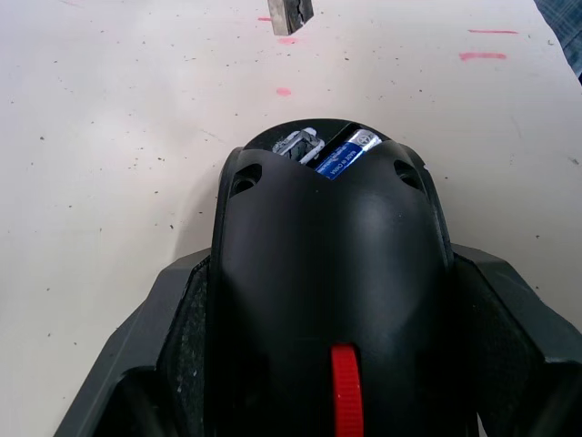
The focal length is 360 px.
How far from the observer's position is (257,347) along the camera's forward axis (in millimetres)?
72

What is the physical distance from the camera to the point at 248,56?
0.534 ft

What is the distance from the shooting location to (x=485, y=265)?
0.08 metres

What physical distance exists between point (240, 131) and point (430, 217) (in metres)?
0.08

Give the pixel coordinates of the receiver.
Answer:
(289, 14)

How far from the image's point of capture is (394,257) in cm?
8.0

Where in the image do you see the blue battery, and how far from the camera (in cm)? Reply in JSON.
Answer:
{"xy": [343, 157], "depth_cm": 9.9}

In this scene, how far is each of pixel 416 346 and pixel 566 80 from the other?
15.4cm

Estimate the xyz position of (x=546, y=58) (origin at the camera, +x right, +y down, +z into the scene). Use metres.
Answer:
(0.119, -0.076, 0.162)

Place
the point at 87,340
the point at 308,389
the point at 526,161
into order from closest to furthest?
the point at 308,389
the point at 87,340
the point at 526,161

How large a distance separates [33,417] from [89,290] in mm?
33

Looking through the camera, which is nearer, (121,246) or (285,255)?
(285,255)

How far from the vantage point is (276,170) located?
96 millimetres

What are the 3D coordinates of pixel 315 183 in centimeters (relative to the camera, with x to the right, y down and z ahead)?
(0.6, -0.9, 9.0)

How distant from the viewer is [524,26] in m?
0.18

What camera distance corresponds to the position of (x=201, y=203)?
12.0cm

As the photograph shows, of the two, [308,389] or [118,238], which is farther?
[118,238]

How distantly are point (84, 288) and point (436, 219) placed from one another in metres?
0.10

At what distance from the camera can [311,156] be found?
0.10 meters
